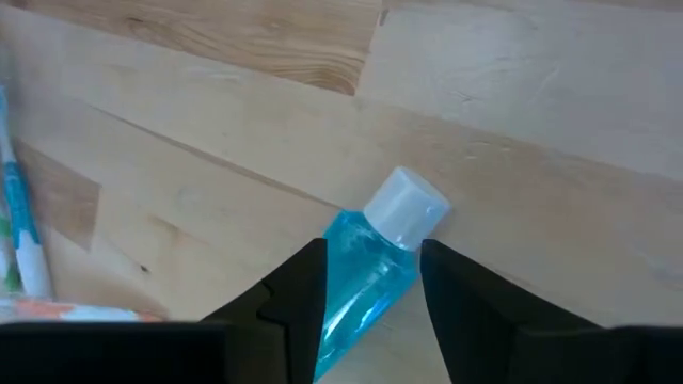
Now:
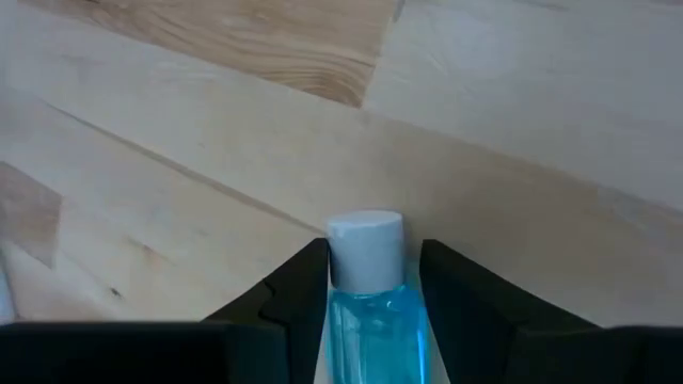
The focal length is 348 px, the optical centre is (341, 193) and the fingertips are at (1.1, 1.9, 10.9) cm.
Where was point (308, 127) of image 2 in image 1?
[313, 113]
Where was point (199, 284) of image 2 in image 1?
[220, 257]
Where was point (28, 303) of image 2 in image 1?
[64, 282]
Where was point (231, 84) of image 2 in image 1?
[249, 82]
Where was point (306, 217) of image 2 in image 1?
[320, 193]
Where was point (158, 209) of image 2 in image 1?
[186, 193]
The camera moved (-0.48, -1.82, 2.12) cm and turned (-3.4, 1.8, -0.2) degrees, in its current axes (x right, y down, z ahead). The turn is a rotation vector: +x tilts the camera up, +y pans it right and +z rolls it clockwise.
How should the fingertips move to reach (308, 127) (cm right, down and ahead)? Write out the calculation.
Match in image 1: (313, 113)
Lens distortion: small
Corrected for the turn = (313, 113) rotated by (3.4, -1.8, 0.2) degrees = (302, 91)
Disparity in y = 91 - 127 = -36 px
Pixels from centre = 91 - 193 = -102 px
Depth = (focal length * move down - pixels from centre * move ahead) / disparity = (348 * (-1.82) - (-102) * 2.12) / (-36) = (-633.36 - (-216.24)) / (-36) = -417.12 / (-36) = 11.6 cm
Right of the camera = (x - centre x) * depth / focal length = (308 - 341) * 11.6 / 348 = -1.1 cm
Down from the camera = (y - centre y) * depth / focal length = (127 - 193) * 11.6 / 348 = -2.2 cm
From the fingertips = (right, down, depth) - fingertips = (-1.1, -2.2, 11.6) - (1.1, 1.9, 10.9) = (-2.2, -4.1, 0.7) cm
Is that point where the fingertips would close? no
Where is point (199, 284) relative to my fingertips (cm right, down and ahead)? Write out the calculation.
Match in image 1: (220, 257)
Lens distortion: small
Corrected for the turn = (220, 257) rotated by (3.4, -1.8, 0.2) degrees = (209, 236)
Disparity in y = 236 - 284 = -48 px
Pixels from centre = 236 - 193 = 43 px
Depth = (focal length * move down - pixels from centre * move ahead) / disparity = (348 * (-1.82) - 43 * 2.12) / (-48) = (-633.36 - 91.16) / (-48) = -724.52 / (-48) = 15.1 cm
Right of the camera = (x - centre x) * depth / focal length = (199 - 341) * 15.1 / 348 = -6.2 cm
Down from the camera = (y - centre y) * depth / focal length = (284 - 193) * 15.1 / 348 = 3.9 cm
From the fingertips = (right, down, depth) - fingertips = (-6.2, 3.9, 15.1) - (1.1, 1.9, 10.9) = (-7.3, 2.0, 4.2) cm
Is that point where the fingertips would close? no
